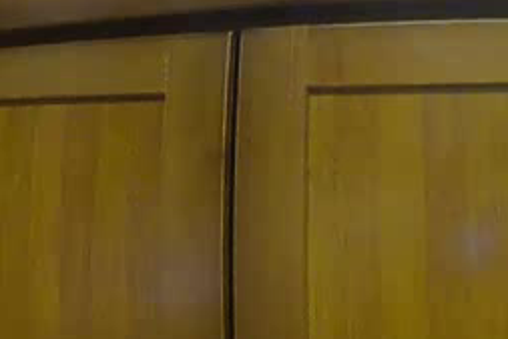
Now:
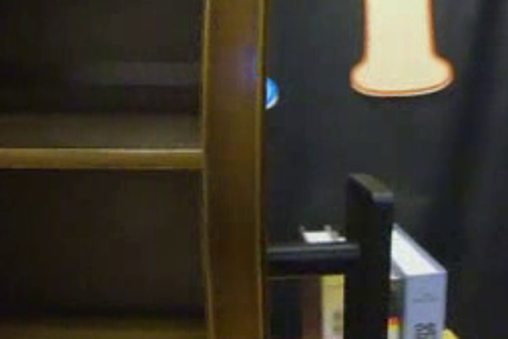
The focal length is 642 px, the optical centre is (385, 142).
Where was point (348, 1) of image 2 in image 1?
out of view
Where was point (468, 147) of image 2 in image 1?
out of view
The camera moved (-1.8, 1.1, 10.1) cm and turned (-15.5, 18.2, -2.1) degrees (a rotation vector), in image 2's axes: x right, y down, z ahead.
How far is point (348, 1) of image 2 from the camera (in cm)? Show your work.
Same point in image 1: out of view, so can't triangulate
Estimated depth ≈ 105.6 cm
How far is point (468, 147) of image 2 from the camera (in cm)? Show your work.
Same point in image 1: out of view, so can't triangulate
Estimated depth ≈ 111.8 cm
